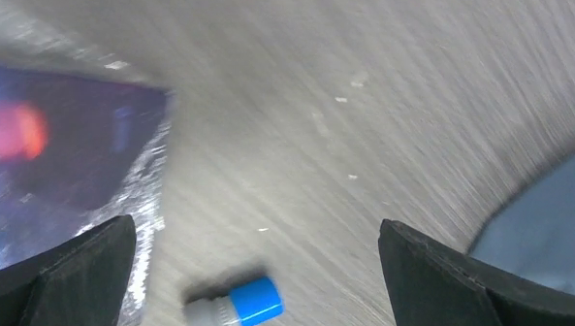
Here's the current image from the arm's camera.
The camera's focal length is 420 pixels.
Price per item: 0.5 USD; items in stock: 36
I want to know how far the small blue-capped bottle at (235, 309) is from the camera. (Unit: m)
Its depth is about 0.272 meters.
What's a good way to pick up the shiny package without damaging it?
Gently, by its clear edge
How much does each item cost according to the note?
Each item costs 0.5 USD.
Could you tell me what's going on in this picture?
Two dark gripper fingers reach over a grey, wood-grained surface that holds a shiny clear-edged package with a dark printed design, a small item with a bright blue end, and a smooth grey-blue object at the right edge.
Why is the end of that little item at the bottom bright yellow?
It isn't yellow; that end is bright blue.
